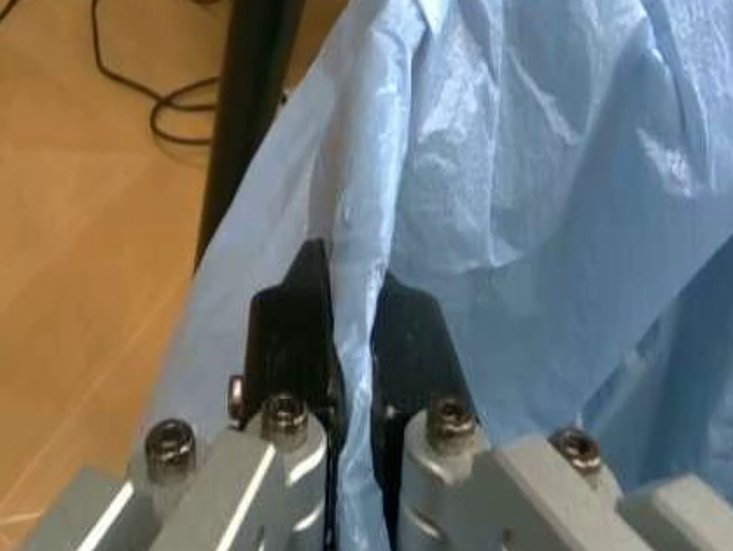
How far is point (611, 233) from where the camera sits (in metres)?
0.146

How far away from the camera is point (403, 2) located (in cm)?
11.0

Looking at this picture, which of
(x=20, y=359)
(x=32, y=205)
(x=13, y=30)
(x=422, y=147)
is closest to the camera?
(x=422, y=147)

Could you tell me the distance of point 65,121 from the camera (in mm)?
775

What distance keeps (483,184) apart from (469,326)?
0.029m

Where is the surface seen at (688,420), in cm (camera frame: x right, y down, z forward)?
(9.1, 3.1, 17.4)

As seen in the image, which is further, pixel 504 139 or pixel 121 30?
pixel 121 30

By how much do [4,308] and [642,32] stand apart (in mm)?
682

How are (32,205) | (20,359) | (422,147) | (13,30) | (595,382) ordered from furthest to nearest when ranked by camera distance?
(13,30)
(32,205)
(20,359)
(595,382)
(422,147)

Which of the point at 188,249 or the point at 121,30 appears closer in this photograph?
the point at 188,249

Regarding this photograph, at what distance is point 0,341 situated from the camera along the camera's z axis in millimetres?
589

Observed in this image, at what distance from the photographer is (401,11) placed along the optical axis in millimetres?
110

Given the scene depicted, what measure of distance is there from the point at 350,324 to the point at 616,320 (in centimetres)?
8.7

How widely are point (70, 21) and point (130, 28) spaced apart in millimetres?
96

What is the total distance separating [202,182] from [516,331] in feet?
2.330

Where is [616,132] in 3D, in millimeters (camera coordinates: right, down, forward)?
(56, -24, 138)

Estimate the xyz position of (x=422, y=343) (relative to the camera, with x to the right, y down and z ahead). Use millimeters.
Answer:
(9, 9, 98)

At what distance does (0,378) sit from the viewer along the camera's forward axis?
22.48 inches

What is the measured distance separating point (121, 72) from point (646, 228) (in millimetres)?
879

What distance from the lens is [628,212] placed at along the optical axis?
0.472 ft

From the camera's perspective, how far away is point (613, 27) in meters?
0.129

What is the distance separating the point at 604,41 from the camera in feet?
0.426
